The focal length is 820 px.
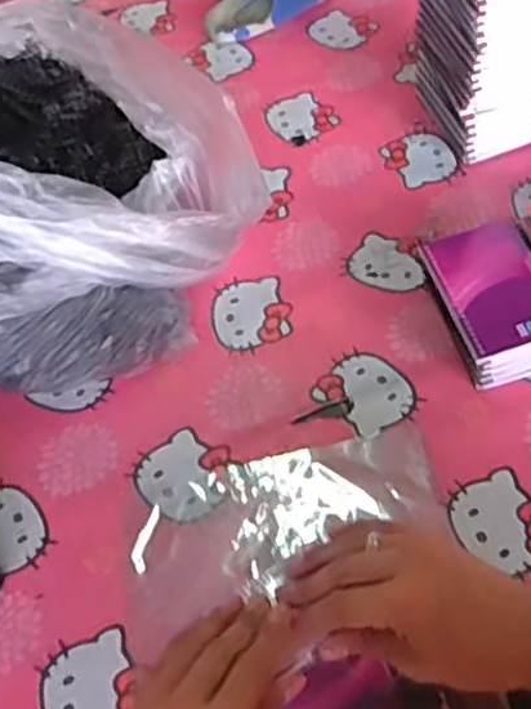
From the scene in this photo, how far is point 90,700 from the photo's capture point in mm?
648

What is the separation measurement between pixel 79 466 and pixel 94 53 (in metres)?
0.38

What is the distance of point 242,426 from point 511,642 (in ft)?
1.11

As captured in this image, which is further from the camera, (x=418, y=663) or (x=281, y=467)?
(x=281, y=467)

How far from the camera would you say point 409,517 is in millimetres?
664

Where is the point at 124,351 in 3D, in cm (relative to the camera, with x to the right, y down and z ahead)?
(-12.6, -0.6, 77.5)

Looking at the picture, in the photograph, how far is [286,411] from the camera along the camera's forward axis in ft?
2.43

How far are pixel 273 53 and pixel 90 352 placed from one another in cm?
48.1

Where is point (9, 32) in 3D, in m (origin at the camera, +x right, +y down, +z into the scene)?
(-0.249, -0.317, 0.813)

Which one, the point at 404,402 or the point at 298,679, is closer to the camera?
the point at 298,679

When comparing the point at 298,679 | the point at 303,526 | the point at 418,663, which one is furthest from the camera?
the point at 303,526

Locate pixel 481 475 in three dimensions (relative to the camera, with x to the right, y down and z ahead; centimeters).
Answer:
(17.9, 9.8, 67.6)

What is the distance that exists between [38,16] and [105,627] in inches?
22.35

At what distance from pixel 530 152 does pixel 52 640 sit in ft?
2.11

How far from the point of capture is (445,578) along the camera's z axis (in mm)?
460

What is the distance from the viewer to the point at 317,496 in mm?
690

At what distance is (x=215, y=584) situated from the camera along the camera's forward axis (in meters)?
0.67

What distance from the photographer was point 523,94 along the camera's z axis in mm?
793

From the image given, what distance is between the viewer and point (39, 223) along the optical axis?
0.69 metres

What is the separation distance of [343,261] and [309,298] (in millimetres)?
55

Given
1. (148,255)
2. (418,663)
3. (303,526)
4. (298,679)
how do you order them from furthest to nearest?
(148,255), (303,526), (298,679), (418,663)

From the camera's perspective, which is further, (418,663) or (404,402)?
(404,402)

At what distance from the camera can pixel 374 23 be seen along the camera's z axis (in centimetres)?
102.4
